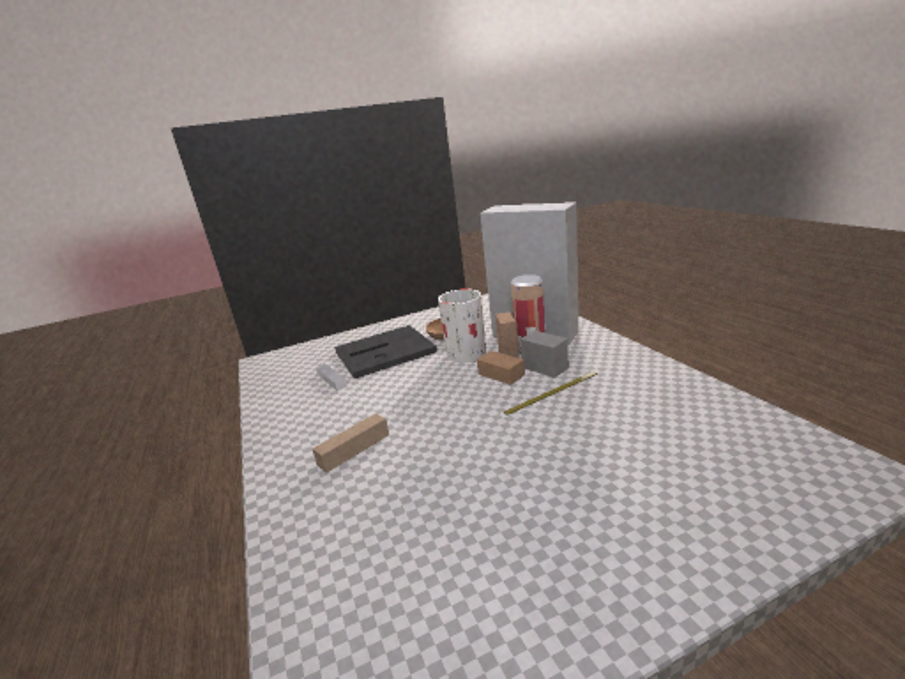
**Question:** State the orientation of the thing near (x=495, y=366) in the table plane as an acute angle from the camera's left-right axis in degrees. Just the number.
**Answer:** 44

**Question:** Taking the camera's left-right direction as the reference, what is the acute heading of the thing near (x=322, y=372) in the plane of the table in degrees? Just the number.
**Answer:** 53

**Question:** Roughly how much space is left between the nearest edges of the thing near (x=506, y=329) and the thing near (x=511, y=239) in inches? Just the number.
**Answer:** 1.9

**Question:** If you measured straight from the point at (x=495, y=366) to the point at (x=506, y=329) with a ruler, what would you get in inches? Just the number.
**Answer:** 2.8

